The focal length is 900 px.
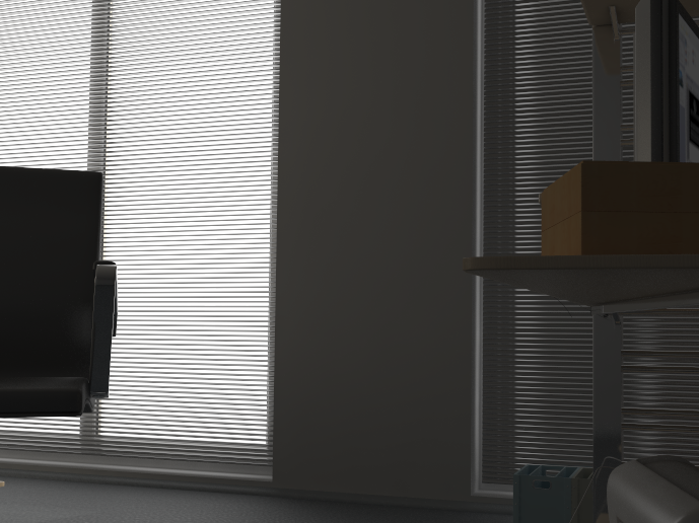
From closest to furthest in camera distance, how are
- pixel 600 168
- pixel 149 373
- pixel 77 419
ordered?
pixel 600 168 < pixel 149 373 < pixel 77 419

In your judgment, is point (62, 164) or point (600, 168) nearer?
point (600, 168)

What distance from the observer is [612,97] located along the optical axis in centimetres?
234

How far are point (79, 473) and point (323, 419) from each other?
3.76ft

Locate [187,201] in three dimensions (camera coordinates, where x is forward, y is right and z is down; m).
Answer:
(3.99, -0.71, -0.26)

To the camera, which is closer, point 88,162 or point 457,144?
point 457,144

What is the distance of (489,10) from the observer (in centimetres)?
344

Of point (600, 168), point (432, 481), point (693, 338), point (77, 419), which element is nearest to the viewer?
point (600, 168)

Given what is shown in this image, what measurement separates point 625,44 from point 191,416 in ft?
7.40

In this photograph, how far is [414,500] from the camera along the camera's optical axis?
3.30 metres

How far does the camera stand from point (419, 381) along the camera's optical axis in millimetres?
3351

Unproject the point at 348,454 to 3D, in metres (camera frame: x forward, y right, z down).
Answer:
(3.43, 0.00, 0.74)

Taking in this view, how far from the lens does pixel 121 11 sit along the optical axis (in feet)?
13.3

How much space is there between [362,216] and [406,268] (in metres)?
0.27

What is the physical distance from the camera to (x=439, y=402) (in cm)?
332

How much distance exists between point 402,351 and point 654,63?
74.5 inches

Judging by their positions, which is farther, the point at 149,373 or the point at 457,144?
the point at 149,373

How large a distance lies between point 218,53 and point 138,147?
58 cm

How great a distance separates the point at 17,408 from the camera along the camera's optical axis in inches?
65.8

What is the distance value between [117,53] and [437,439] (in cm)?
221

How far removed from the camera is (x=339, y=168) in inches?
139

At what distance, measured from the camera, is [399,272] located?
341 centimetres

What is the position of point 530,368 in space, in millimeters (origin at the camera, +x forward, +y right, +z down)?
(3273, 665, 394)
